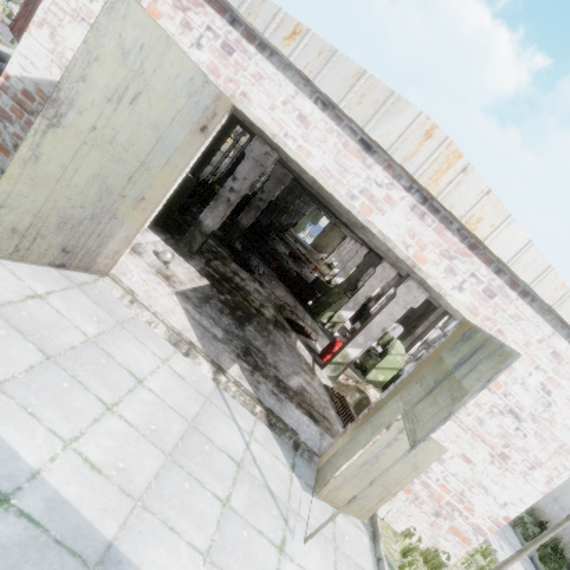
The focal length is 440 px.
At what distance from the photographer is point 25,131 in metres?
8.26

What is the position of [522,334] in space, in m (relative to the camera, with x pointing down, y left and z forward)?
(0.93, -4.17, 7.96)

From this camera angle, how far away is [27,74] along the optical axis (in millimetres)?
8127

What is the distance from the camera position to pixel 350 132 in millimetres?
7784

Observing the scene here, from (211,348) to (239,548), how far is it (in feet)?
15.2

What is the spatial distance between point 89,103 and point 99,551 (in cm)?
526

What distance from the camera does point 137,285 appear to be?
30.1ft

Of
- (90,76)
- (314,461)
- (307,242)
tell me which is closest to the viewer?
(90,76)

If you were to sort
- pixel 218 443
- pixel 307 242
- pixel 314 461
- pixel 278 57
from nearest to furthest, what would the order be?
pixel 218 443, pixel 278 57, pixel 314 461, pixel 307 242

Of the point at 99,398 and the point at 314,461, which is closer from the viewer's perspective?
the point at 99,398

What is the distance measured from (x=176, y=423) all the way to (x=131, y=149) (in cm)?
417

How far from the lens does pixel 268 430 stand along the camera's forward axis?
8254 millimetres

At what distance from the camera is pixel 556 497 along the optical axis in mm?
19920

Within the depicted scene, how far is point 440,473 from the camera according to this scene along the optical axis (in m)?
8.42

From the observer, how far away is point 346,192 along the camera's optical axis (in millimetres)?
7911

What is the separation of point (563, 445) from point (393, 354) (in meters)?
8.86

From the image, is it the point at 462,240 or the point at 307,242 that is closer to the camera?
the point at 462,240

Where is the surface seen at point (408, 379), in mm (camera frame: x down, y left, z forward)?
(1740, -2219, 7962)

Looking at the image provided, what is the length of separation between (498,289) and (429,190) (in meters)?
2.12

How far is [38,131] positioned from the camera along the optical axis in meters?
5.61

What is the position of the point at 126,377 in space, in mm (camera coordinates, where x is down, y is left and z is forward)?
(1404, 2362, 6394)

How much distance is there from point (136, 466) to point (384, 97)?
6.51 meters
